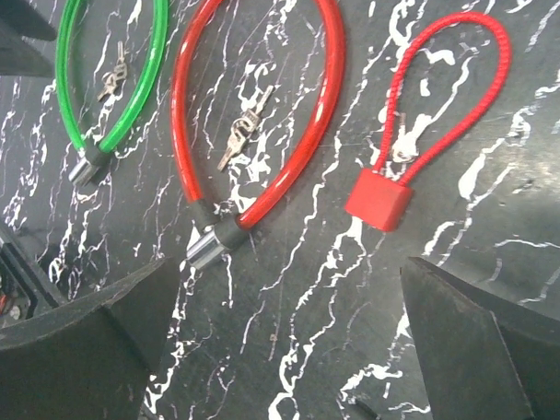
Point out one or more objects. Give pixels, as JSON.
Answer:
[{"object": "red cable lock", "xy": [319, 108]}, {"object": "small red cable padlock", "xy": [379, 198]}]

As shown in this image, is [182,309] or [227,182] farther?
[182,309]

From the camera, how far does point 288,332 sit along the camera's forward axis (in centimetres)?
30.8

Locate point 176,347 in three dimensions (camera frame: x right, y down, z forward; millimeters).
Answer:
(-98, 131, 382)

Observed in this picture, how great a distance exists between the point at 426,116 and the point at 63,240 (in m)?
0.450

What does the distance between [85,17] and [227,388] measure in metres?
0.438

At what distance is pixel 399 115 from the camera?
25.8 centimetres

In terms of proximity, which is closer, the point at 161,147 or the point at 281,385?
the point at 281,385

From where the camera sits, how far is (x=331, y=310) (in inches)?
11.30

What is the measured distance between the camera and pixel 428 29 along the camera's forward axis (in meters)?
0.244

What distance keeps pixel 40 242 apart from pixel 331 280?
431 millimetres

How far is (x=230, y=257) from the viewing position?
0.342 m

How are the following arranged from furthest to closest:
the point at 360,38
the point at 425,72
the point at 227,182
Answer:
the point at 227,182 → the point at 360,38 → the point at 425,72

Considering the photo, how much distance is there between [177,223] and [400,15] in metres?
0.256

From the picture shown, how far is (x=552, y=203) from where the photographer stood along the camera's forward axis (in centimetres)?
21.0

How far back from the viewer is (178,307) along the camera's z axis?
14.98 inches

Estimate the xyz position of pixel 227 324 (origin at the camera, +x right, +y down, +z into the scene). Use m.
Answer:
(-0.044, 0.099, 0.344)

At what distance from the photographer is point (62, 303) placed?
50.8 cm
